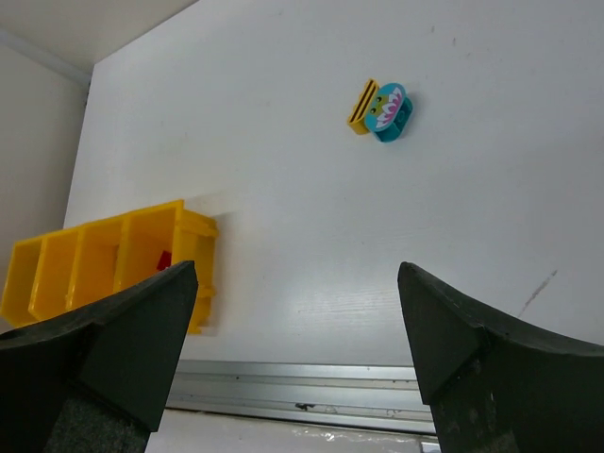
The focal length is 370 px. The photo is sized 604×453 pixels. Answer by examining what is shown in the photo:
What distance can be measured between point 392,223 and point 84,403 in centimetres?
37.8

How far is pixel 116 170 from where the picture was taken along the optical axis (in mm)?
751

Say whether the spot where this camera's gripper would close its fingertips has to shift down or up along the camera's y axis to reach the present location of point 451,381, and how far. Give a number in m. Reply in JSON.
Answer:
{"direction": "down", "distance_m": 0.021}

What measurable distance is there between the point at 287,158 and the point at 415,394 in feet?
1.109

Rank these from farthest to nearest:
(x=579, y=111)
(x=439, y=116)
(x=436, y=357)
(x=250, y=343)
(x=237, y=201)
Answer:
1. (x=237, y=201)
2. (x=250, y=343)
3. (x=439, y=116)
4. (x=579, y=111)
5. (x=436, y=357)

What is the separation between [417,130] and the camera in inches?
17.21

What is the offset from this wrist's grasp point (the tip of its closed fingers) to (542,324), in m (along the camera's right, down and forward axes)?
(0.215, 0.071, 0.181)

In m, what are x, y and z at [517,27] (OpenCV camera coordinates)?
(0.231, -0.218, 0.408)

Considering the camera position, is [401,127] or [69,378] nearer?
[69,378]

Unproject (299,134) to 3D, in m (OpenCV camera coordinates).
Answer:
(-0.015, -0.127, 0.527)

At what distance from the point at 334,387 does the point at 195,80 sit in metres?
0.579

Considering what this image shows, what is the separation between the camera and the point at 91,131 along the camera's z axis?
0.847 metres

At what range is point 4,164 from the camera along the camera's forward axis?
2.560ft

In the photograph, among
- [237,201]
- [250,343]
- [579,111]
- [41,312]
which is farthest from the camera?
[41,312]

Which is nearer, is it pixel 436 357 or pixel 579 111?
pixel 436 357

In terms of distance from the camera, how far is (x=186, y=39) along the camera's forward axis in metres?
0.741

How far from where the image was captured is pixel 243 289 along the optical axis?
510 millimetres

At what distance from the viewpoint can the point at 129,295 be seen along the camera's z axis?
10.4 centimetres

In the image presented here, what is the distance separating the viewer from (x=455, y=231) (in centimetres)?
38.8

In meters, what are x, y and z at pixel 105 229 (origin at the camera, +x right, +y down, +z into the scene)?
(-0.337, 0.010, 0.604)

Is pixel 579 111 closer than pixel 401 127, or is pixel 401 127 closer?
pixel 579 111

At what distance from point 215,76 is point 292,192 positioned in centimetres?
30.4

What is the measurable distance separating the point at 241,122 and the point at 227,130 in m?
0.029

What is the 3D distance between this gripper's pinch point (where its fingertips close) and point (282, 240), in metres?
0.349

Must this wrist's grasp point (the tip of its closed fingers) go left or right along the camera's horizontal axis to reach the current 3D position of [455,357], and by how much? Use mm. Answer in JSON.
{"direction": "right", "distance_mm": 41}

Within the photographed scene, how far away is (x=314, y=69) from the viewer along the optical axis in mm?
545

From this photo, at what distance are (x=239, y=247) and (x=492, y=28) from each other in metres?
0.420
